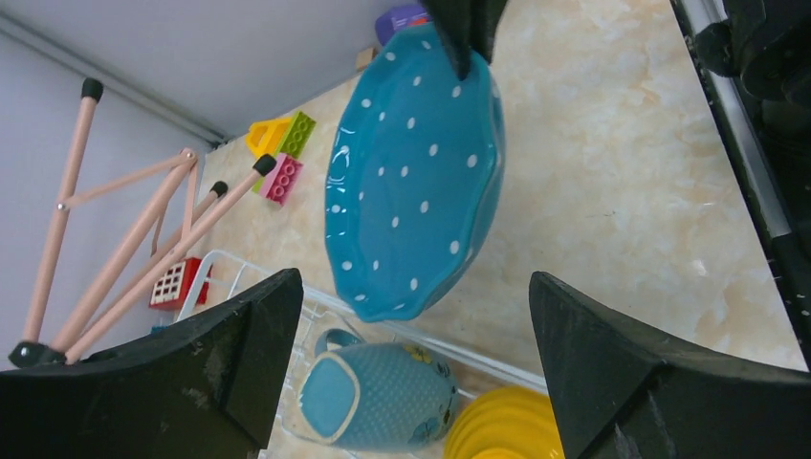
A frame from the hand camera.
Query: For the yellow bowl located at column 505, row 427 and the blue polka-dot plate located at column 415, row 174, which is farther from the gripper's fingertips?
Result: the yellow bowl
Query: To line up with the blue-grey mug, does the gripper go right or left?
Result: left
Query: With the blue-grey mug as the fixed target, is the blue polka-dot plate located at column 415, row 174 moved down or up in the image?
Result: down
